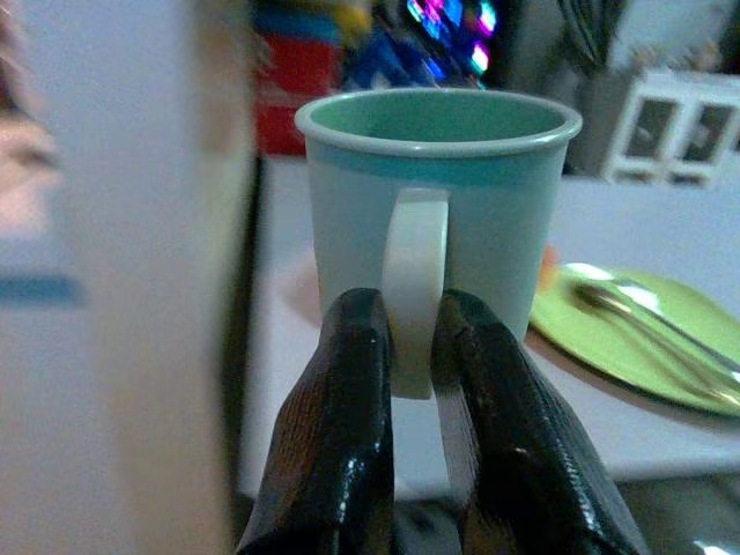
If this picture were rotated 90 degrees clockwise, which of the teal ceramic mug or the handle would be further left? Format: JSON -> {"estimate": "the handle"}
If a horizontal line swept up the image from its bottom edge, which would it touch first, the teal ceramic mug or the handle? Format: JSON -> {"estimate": "the handle"}
